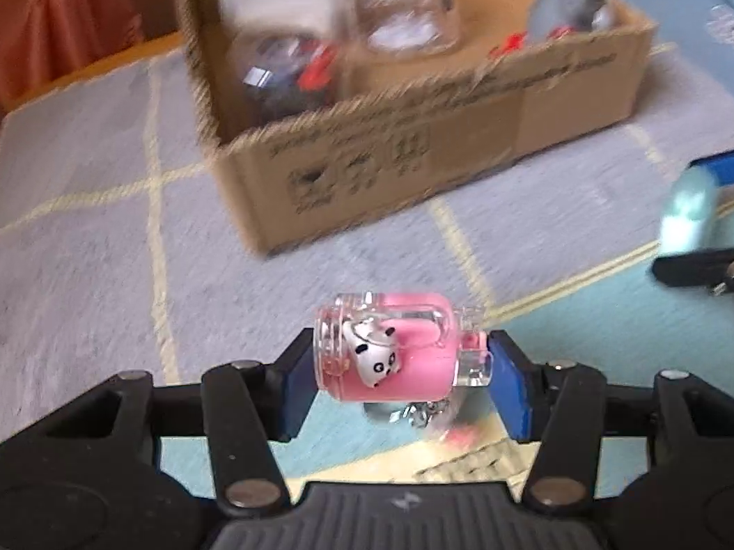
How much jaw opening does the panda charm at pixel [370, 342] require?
13 mm
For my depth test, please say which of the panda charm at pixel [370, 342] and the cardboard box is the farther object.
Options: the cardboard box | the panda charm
the cardboard box
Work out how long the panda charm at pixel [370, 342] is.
18 mm
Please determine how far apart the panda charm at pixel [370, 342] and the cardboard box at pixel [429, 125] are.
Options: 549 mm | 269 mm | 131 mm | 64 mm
131 mm
